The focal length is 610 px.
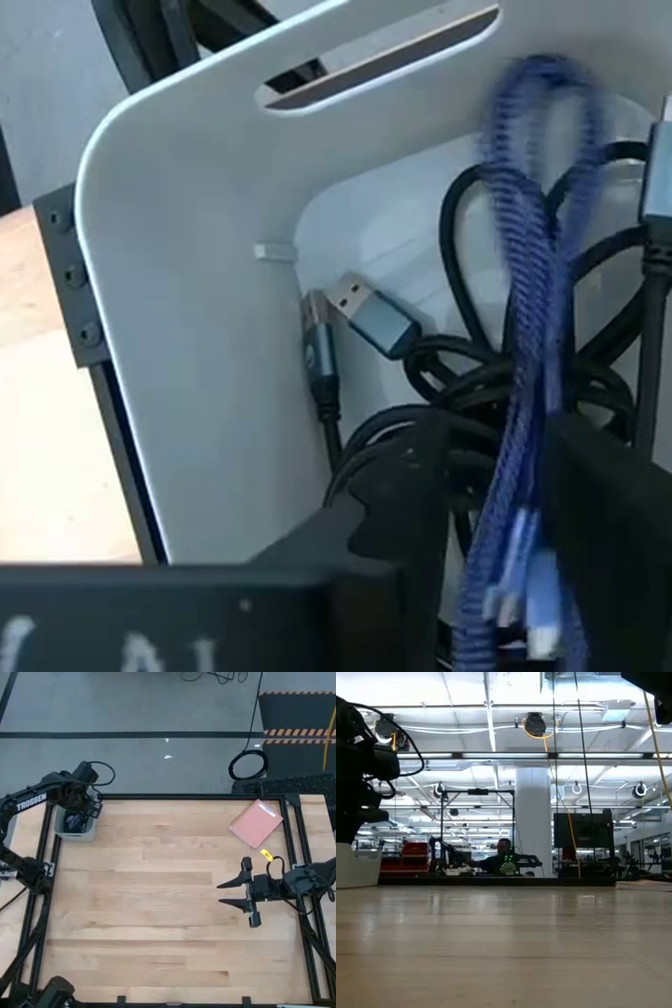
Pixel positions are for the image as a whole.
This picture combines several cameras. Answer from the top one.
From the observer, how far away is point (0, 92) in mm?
1402

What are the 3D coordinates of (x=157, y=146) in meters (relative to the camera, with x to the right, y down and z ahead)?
(-0.043, -0.047, 0.159)

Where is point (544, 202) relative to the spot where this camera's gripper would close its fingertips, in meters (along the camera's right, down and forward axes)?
(0.023, -0.054, 0.039)

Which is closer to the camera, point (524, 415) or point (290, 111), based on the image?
point (524, 415)

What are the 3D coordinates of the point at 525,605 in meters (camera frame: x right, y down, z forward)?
(0.043, 0.061, 0.131)

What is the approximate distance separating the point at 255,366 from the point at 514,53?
11.6 centimetres

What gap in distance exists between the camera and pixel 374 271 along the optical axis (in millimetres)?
201

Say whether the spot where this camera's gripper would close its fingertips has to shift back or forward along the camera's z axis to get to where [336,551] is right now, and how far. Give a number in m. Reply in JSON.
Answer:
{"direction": "back", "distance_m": 0.045}

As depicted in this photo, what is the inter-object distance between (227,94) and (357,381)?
0.099 m

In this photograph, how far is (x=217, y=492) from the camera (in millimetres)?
173

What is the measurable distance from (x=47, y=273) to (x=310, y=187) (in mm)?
130

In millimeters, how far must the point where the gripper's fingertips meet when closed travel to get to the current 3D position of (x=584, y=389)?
51

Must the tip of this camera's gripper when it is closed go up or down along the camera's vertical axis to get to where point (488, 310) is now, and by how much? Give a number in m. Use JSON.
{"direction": "up", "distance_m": 0.028}

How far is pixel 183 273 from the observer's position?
0.176 meters

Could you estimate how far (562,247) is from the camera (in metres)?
0.141

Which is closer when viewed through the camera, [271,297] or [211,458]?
[211,458]

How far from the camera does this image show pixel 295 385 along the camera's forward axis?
20.9 cm

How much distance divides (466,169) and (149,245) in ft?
0.304

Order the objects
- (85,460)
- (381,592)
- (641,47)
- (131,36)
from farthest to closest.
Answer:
(85,460)
(131,36)
(641,47)
(381,592)

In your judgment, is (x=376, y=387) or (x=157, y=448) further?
(x=376, y=387)

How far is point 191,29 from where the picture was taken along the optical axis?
0.201 meters

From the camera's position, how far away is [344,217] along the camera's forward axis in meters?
0.206

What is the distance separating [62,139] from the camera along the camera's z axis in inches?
52.58

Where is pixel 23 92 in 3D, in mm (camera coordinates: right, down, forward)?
(-634, -503, 1374)

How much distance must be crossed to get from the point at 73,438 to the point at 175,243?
0.430 feet

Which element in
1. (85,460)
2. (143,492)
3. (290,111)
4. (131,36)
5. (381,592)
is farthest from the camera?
(85,460)

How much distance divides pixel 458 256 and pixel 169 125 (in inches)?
3.50
